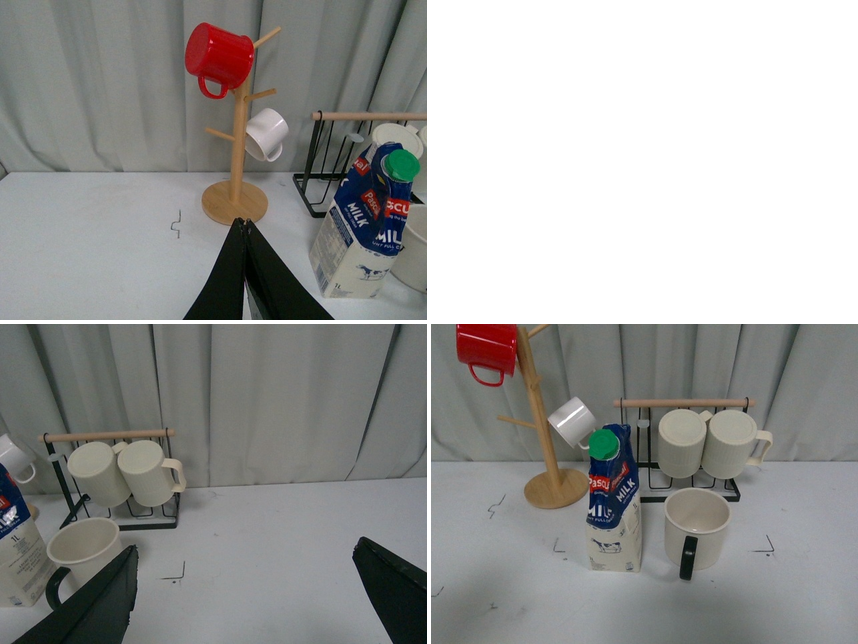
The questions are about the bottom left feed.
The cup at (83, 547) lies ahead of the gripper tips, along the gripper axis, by 23.1 cm.
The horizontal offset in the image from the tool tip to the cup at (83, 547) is 21.1 cm left.
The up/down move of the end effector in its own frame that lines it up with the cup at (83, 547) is 21.7 cm down.
